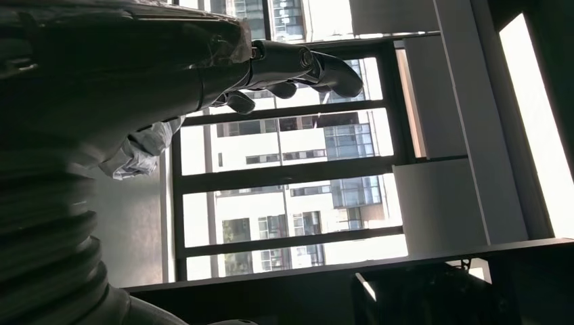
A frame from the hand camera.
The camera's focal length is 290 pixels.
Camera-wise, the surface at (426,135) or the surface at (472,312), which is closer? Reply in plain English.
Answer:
The surface at (472,312) sits closer.
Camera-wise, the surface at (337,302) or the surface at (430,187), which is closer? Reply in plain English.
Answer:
The surface at (337,302) sits closer.
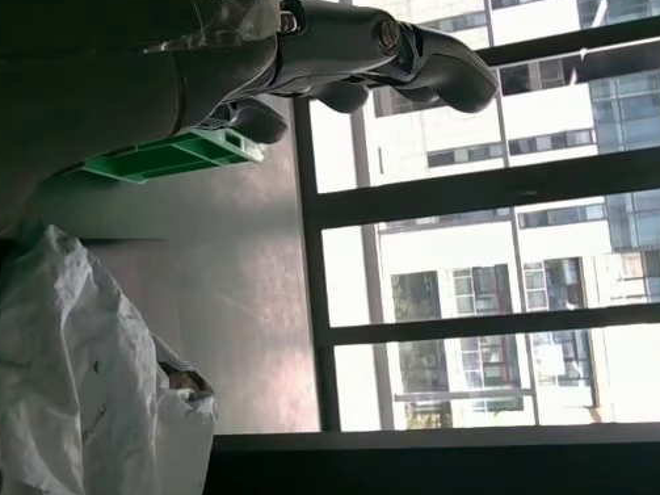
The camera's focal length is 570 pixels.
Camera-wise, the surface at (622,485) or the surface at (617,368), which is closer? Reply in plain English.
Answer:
The surface at (622,485) sits closer.
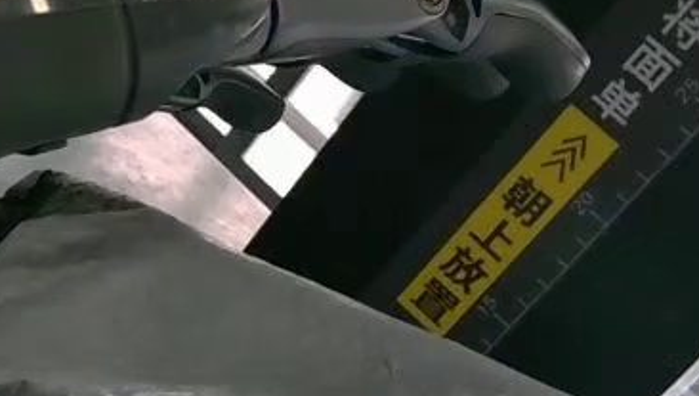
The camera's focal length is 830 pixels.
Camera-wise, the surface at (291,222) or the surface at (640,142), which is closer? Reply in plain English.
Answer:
The surface at (640,142) sits closer.
